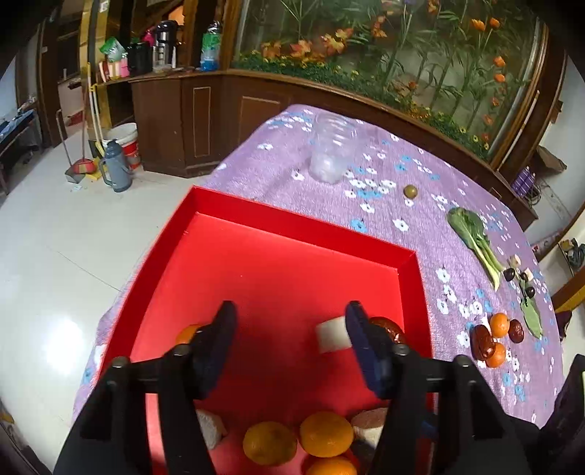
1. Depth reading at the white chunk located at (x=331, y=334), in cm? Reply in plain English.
The white chunk located at (x=331, y=334) sits 14.7 cm from the camera.
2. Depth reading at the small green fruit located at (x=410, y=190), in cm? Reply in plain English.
The small green fruit located at (x=410, y=190) sits 34.3 cm from the camera.
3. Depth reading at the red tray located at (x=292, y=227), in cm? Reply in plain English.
The red tray located at (x=292, y=227) sits 21.2 cm from the camera.
